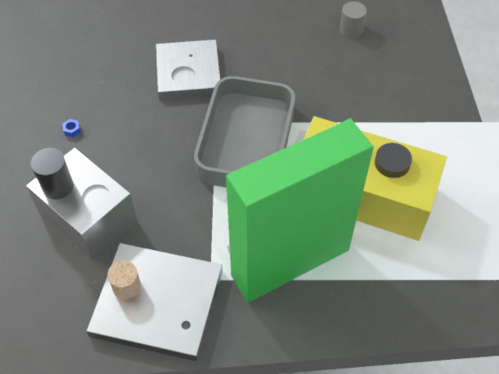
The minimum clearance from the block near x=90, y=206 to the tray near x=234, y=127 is 0.089 meters.
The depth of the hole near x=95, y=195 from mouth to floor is 0.004 meters.
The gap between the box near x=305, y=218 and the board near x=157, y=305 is 0.010 meters.
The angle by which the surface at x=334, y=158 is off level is 0°.
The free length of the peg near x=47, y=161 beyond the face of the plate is 0.047 meters.
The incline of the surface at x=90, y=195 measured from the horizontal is 0°.
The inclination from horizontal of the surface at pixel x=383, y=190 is 0°.
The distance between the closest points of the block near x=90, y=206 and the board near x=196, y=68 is 0.143 meters.
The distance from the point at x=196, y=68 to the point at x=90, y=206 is 0.256 meters.
